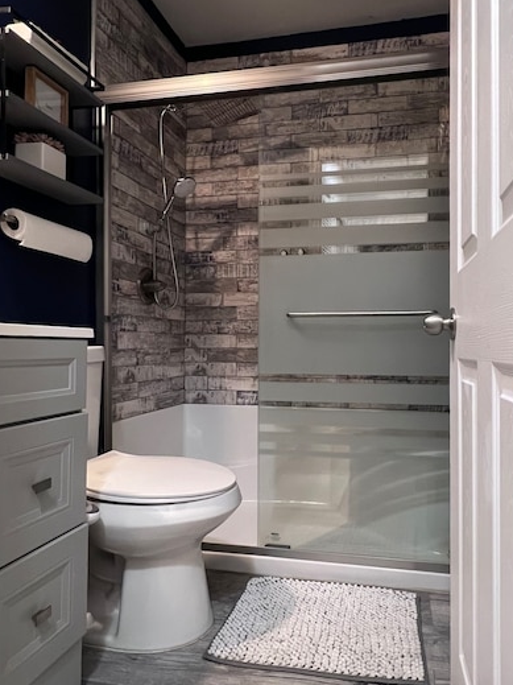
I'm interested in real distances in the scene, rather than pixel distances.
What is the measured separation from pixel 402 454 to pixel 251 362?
1059 mm

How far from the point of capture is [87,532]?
128 cm

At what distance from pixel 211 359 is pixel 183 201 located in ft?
2.85

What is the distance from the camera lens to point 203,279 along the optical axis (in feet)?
9.16

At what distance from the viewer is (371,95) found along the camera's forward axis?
1.96 metres

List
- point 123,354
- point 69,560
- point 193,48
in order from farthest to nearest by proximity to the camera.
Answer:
point 193,48 > point 123,354 > point 69,560

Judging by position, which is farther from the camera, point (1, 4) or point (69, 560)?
point (1, 4)

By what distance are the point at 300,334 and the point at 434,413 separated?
2.02ft

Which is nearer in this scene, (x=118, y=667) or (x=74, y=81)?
(x=118, y=667)

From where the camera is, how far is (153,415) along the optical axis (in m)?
2.42

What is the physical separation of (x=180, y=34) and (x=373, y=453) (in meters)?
2.25

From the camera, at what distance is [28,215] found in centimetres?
151

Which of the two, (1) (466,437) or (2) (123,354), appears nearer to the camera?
(1) (466,437)

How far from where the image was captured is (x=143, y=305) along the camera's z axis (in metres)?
2.38

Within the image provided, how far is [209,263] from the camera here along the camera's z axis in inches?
110

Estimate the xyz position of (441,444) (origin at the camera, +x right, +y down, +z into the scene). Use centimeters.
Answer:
(71, 39, 184)

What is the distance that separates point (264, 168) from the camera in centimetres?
211

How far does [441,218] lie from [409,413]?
0.76 metres

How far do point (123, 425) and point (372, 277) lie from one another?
1.18 m

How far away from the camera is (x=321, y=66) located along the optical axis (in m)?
1.62

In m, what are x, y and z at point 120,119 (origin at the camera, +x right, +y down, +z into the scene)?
(-0.56, -0.94, 2.19)

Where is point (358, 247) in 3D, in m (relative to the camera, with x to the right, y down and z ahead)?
(0.41, -0.38, 1.94)

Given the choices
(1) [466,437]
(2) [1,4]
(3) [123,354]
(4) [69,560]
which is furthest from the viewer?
(3) [123,354]
